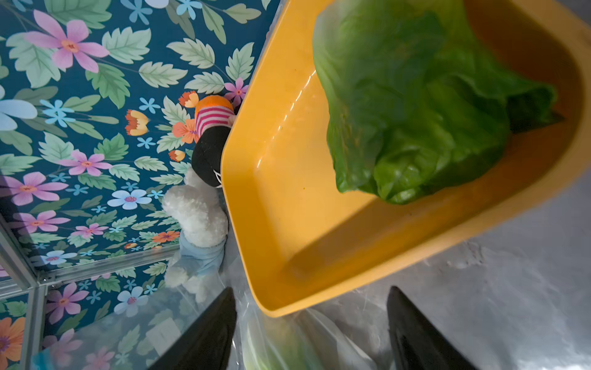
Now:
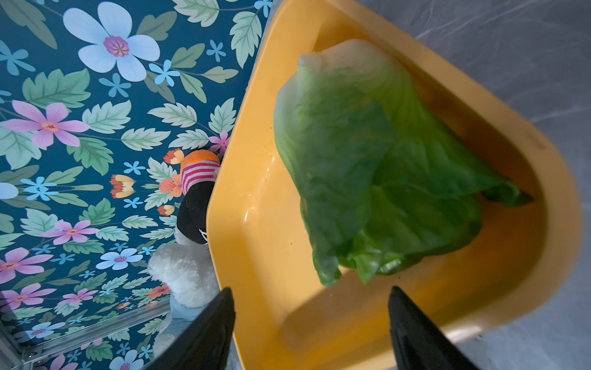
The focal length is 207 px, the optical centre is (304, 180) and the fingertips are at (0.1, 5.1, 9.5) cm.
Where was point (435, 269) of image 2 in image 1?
[446, 203]
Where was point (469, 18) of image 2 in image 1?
out of view
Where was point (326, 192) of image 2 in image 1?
[373, 92]
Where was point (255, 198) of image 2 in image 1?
[269, 145]
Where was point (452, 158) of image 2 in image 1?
[495, 68]
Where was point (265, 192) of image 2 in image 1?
[279, 140]
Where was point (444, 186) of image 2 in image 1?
[489, 86]
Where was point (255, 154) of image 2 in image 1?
[275, 97]
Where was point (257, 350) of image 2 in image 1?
[265, 278]
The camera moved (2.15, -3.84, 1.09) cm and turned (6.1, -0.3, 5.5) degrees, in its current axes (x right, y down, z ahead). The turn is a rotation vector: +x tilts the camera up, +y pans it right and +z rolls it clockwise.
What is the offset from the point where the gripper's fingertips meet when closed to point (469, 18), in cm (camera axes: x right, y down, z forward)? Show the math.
Match in image 1: out of view, so can't triangulate
Estimated depth ≈ 13.7 cm
Right of the camera ≈ 10.9 cm
Down from the camera ≈ -10.0 cm
Offset = (right, down, depth) - fingertips = (10.9, -10.0, 13.7) - (0.1, 5.1, 9.5) = (10.8, -15.1, 4.2) cm
Would the fingertips close on that exact spot? no
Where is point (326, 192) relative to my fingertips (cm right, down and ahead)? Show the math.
Match in image 1: (373, 92)
Lens distortion: small, but non-square pixels can throw off triangulation
Estimated depth ≈ 10.2 cm
Right of the camera = (x - centre x) · depth / focal length = (326 - 304) · 10.2 / 207 = 1.1 cm
Down from the camera = (y - centre y) · depth / focal length = (192 - 180) · 10.2 / 207 = 0.6 cm
Offset = (right, down, depth) - fingertips = (1.1, 0.6, 10.2) - (0.1, 5.1, 9.5) = (1.0, -4.5, 0.7) cm
Would the fingertips close on that exact spot? no
